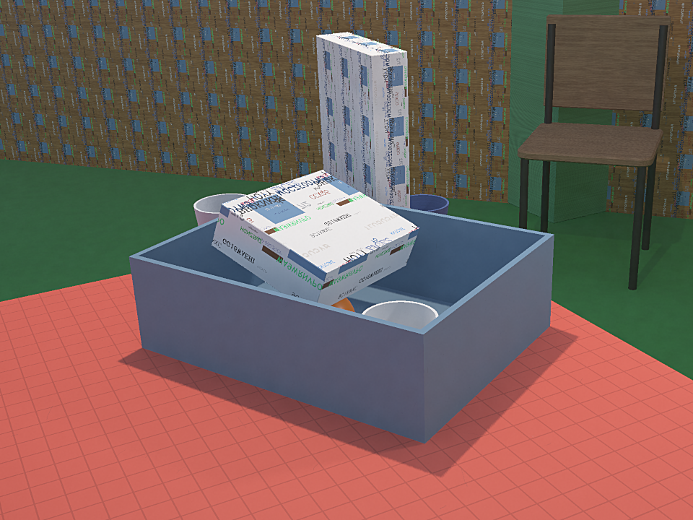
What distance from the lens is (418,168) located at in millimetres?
4114

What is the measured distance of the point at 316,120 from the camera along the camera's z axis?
422.5 cm

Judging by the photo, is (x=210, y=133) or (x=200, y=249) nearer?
(x=200, y=249)

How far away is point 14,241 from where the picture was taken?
3.836 meters

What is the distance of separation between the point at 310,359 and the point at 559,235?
9.203ft

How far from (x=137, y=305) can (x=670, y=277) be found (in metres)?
2.511

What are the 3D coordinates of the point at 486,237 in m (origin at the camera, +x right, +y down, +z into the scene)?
(0.172, -0.028, 1.133)

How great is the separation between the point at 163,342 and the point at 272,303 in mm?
199

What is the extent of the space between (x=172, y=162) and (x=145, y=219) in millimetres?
676

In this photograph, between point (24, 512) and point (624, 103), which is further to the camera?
point (624, 103)

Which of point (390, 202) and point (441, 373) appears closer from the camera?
point (441, 373)

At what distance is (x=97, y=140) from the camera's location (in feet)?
15.612

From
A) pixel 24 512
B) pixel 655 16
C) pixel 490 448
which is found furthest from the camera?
pixel 655 16

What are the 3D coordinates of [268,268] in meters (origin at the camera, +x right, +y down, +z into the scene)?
(-0.087, 0.009, 1.034)

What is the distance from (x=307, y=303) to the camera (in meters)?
0.937

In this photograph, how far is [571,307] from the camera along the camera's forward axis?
3.020 meters

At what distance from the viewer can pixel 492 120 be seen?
3900 millimetres

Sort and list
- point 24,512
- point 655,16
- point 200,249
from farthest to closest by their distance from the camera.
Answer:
point 655,16
point 200,249
point 24,512

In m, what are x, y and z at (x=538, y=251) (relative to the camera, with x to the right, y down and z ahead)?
(0.220, -0.010, 1.058)

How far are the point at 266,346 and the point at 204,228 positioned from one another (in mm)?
237

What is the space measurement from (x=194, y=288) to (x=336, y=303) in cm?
16.1

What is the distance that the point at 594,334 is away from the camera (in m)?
1.105

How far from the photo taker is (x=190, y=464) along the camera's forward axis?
0.892 meters
